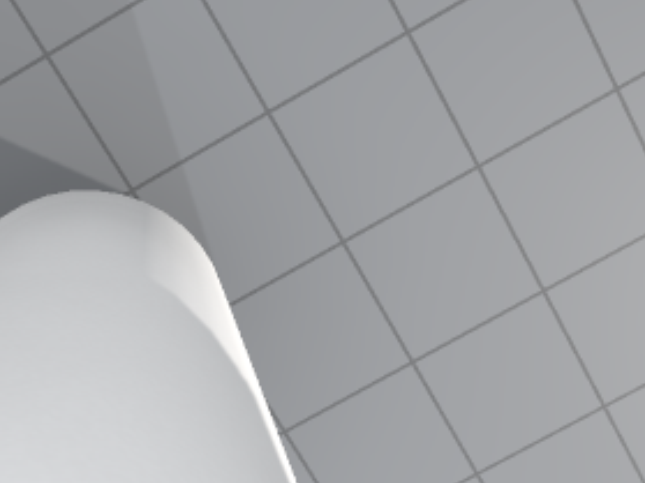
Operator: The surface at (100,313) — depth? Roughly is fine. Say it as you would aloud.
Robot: Eighty-eight millimetres
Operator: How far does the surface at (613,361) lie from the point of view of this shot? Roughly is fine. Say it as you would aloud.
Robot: One hundred seventy-nine millimetres
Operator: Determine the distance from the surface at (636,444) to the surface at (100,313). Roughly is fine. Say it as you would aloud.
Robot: One hundred thirty-six millimetres
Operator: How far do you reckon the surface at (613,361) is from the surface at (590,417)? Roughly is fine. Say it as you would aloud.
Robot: Thirteen millimetres
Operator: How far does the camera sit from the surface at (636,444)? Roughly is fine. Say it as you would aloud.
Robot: One hundred eighty-six millimetres
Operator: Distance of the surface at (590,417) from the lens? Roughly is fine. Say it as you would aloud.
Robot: One hundred eighty-three millimetres
